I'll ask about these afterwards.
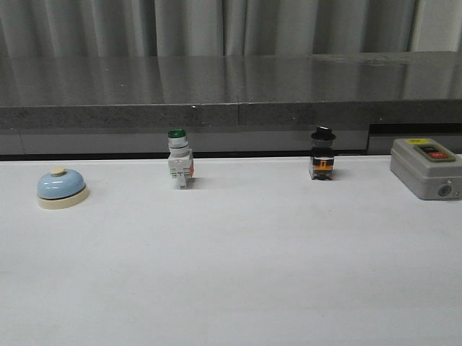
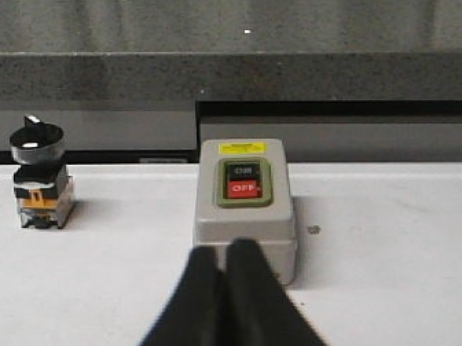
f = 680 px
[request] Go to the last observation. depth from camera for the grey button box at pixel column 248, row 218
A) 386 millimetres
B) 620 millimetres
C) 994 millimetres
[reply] A)
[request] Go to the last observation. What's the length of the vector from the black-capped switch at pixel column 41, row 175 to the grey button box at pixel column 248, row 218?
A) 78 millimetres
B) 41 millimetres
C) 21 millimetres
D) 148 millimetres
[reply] D)
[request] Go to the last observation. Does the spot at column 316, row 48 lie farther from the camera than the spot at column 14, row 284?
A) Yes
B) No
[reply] A)
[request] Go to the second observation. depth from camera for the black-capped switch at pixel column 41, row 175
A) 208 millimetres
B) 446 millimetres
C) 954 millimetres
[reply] B)
